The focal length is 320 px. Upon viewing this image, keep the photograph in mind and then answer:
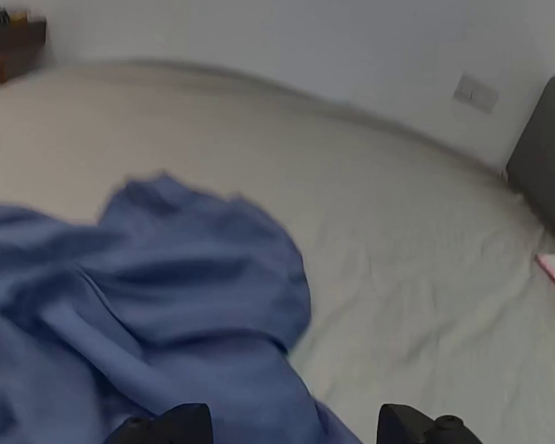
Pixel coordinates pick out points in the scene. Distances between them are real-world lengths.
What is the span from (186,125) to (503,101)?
1.167 meters

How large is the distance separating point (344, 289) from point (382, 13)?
109.9cm

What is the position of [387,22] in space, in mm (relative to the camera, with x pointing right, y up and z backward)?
(382, 749, -982)

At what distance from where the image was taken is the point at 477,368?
0.272m

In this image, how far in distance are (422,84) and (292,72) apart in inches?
19.48

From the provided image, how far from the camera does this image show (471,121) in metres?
1.077

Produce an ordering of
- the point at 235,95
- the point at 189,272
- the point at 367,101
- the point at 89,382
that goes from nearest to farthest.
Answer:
the point at 89,382
the point at 189,272
the point at 235,95
the point at 367,101

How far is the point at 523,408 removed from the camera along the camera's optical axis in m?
0.231

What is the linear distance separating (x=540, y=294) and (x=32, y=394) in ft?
2.330

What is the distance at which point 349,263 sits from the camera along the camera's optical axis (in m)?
0.377

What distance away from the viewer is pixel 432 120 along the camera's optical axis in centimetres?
112.5

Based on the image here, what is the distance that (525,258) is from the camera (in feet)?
1.717

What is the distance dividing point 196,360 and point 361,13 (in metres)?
1.221

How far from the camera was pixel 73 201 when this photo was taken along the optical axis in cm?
37.2

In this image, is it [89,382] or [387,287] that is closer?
[89,382]

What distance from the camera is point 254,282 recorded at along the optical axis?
0.279 metres

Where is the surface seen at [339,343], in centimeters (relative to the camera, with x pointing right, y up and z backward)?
(5.8, -11.2, -27.3)

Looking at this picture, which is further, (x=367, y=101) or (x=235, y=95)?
(x=367, y=101)

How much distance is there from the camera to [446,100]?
3.512ft

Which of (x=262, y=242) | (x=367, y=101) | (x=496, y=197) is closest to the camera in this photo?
(x=262, y=242)

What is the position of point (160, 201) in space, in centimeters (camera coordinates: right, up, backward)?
(-14.5, 2.8, -37.7)

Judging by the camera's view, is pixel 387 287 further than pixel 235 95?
No

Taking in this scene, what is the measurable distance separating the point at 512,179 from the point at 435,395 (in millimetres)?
1137
